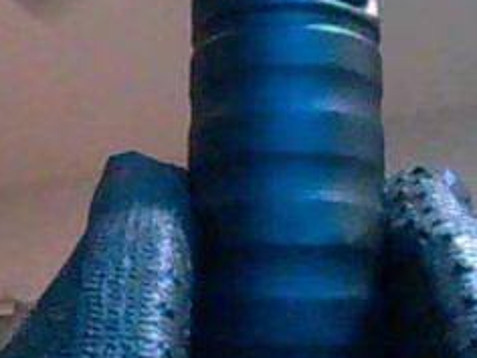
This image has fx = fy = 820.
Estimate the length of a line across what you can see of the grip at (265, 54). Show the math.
Real size ≈ 2.1 cm
Opposite edges: (195, 54), (376, 54)
Size in pixels = 376 − 195 = 181 px
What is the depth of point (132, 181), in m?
0.089
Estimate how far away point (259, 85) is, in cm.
8.9
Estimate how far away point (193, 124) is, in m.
0.095
